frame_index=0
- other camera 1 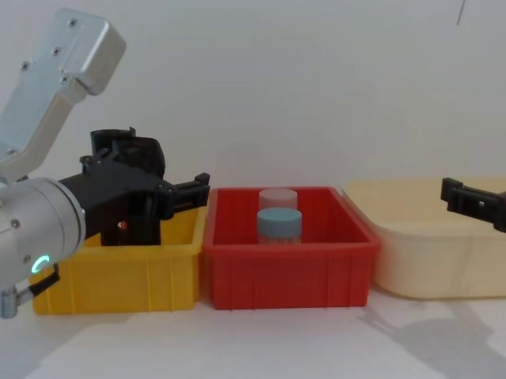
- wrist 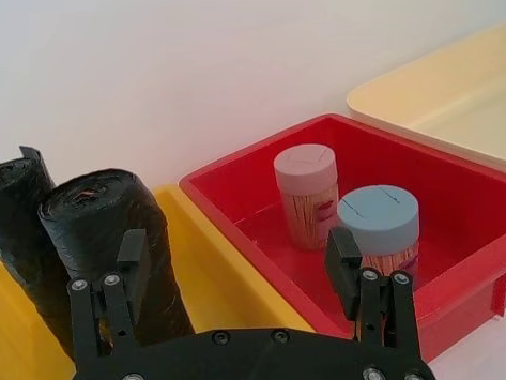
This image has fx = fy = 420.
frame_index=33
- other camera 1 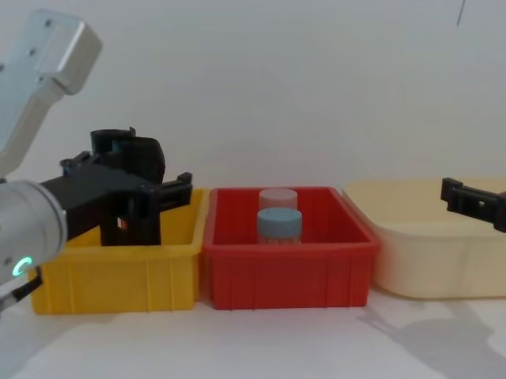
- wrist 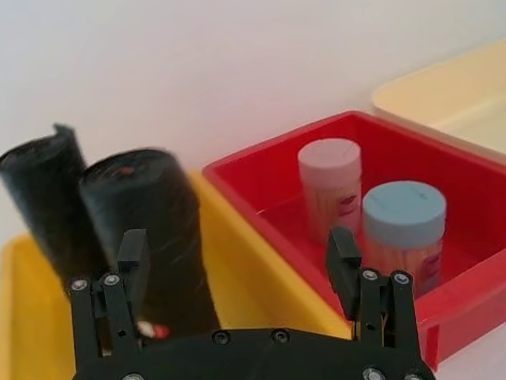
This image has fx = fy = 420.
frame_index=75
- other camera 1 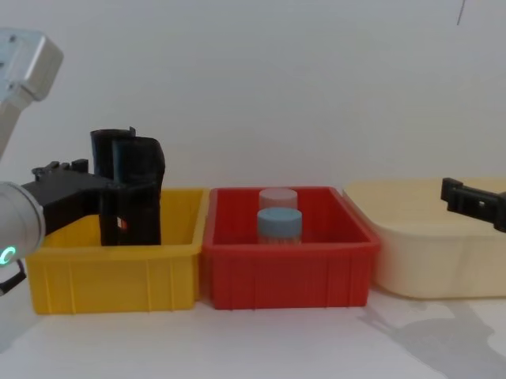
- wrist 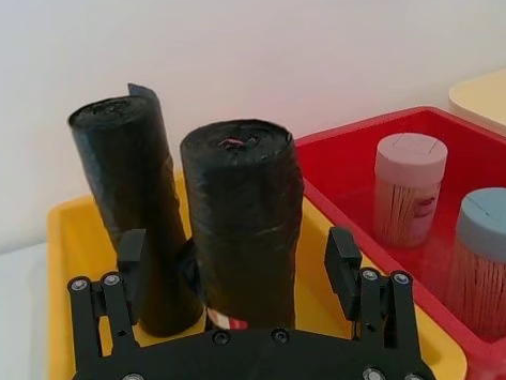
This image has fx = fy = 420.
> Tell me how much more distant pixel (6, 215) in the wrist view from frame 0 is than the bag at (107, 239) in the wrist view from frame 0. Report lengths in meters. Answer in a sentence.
Pixel (6, 215) in the wrist view from frame 0 is farther from the camera than the bag at (107, 239) in the wrist view from frame 0 by 0.045 m.
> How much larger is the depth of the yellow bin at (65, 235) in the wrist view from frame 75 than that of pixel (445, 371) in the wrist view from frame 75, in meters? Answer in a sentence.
Behind pixel (445, 371) in the wrist view from frame 75, at a greater camera distance, sits the yellow bin at (65, 235) in the wrist view from frame 75, by 0.129 m.
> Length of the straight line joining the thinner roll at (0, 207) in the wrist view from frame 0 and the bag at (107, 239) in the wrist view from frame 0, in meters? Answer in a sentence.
The vector from the thinner roll at (0, 207) in the wrist view from frame 0 to the bag at (107, 239) in the wrist view from frame 0 has a length of 0.087 m.
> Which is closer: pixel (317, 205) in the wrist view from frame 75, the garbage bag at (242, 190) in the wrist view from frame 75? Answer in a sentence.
When pixel (317, 205) in the wrist view from frame 75 and the garbage bag at (242, 190) in the wrist view from frame 75 are compared by distance to the camera, the closer is the garbage bag at (242, 190) in the wrist view from frame 75.
